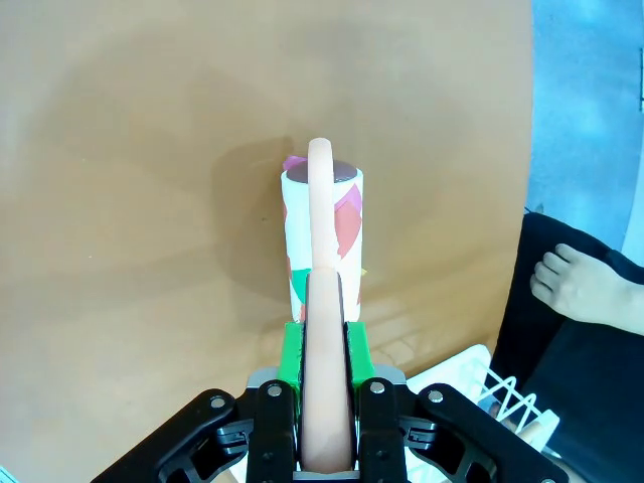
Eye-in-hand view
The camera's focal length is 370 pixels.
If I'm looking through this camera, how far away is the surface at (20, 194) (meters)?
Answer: 0.161 meters
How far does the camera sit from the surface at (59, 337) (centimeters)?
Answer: 20.4 centimeters
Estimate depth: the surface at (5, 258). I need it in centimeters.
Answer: 16.9 centimeters
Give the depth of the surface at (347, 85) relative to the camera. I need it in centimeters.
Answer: 21.3 centimeters
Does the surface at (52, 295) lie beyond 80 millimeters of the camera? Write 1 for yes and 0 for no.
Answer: 1
